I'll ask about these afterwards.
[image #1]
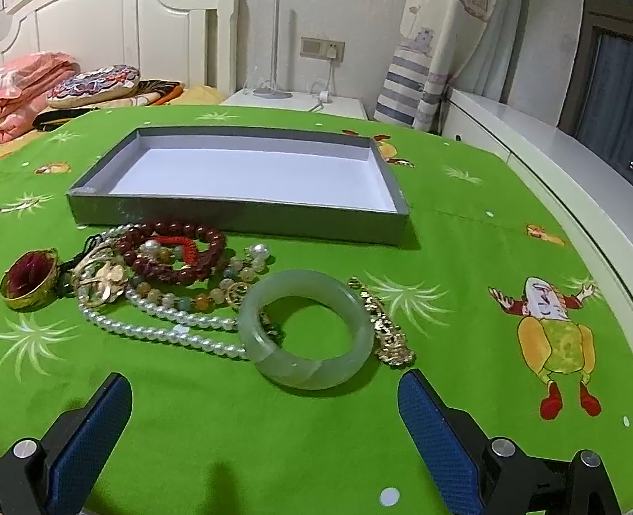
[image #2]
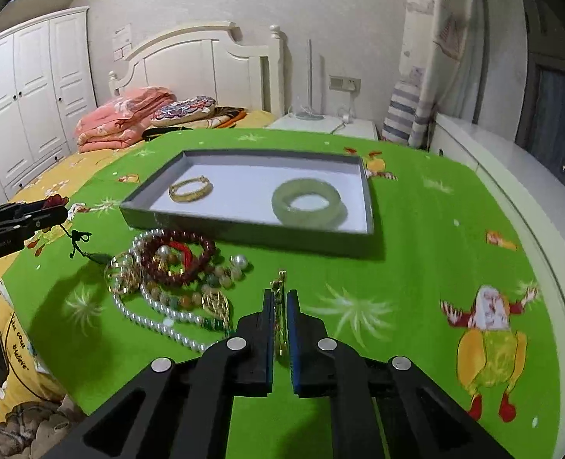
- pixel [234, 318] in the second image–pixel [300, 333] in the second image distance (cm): 10.6
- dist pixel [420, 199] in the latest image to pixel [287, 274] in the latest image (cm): 22.9
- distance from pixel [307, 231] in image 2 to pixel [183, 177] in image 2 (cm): 24.9
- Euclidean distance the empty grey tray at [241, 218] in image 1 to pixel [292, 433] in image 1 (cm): 16.7
